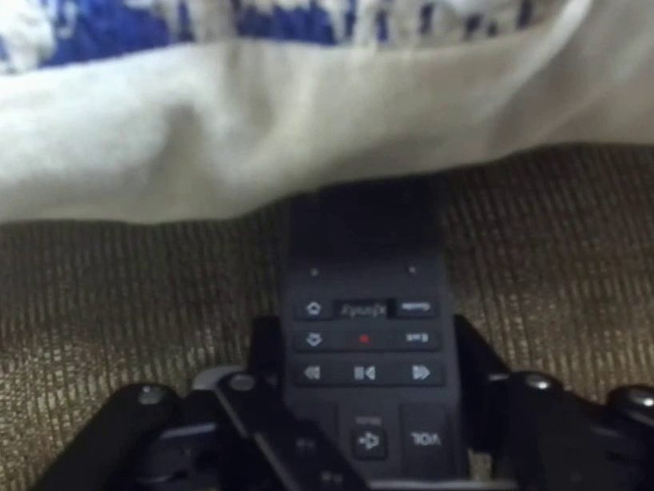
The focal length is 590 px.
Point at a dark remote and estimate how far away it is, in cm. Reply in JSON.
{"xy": [367, 392], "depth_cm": 13.8}
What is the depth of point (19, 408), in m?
0.188
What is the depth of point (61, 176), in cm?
10.0
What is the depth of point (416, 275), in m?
0.150
